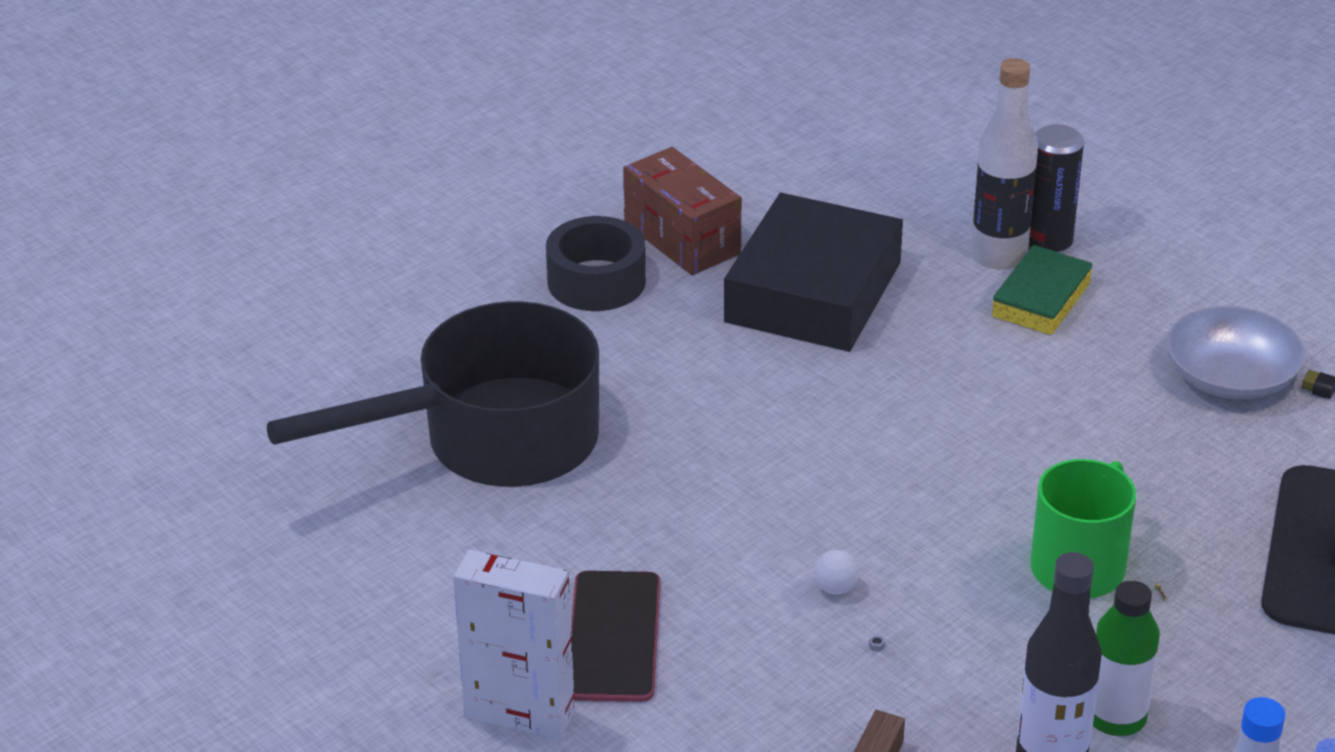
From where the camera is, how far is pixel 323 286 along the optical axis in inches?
107.30

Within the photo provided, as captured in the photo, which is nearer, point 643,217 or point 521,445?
point 521,445

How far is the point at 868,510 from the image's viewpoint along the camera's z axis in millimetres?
2443

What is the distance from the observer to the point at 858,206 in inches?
111.55

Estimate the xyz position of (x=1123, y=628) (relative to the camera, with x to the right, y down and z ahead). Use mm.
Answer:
(376, 208, 2149)

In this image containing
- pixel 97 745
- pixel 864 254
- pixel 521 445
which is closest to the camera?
pixel 97 745

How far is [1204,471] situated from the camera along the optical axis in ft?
8.146

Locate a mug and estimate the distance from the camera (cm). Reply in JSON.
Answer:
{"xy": [1084, 520], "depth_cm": 229.2}

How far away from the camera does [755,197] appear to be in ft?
9.348

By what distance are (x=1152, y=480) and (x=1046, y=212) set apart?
0.375 m

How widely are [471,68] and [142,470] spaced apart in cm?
77.4

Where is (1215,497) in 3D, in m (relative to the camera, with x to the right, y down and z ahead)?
(0.515, 0.114, 2.454)

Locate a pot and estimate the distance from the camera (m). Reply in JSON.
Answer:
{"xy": [492, 375], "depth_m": 2.590}

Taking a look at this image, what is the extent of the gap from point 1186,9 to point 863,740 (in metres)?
1.320

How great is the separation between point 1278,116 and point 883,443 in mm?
753

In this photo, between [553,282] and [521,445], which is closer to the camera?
[521,445]

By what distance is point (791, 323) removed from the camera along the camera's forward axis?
263.7 centimetres

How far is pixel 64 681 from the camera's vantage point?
2.274 metres

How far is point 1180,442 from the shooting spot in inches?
99.11
